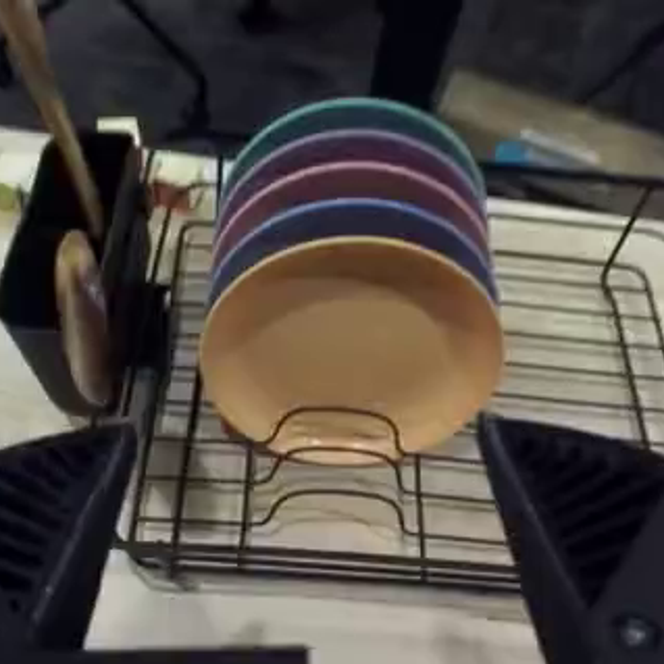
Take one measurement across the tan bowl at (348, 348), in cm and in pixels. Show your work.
Actual size ≈ 17.4 cm
Edges: (200, 350), (502, 350)
Apparent size = 502 - 200 = 302 px
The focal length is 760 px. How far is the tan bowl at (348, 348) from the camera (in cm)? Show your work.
Depth = focal length * actual size / apparent size = 760 * 17.4 / 302 = 43.8 cm
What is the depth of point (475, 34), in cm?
245.0
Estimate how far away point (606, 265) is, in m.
0.63
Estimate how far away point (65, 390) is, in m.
0.44
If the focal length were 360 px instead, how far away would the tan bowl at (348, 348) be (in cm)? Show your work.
Depth = focal length * actual size / apparent size = 360 * 17.4 / 302 = 20.7 cm
